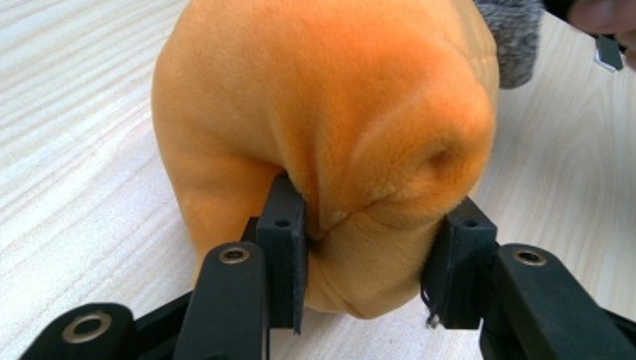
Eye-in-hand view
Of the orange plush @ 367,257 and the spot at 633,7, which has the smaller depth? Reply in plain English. That's the orange plush @ 367,257.
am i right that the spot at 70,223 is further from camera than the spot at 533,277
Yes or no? yes
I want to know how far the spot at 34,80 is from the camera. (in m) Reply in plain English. Around 0.180 metres.
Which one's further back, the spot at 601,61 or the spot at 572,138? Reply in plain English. The spot at 601,61.
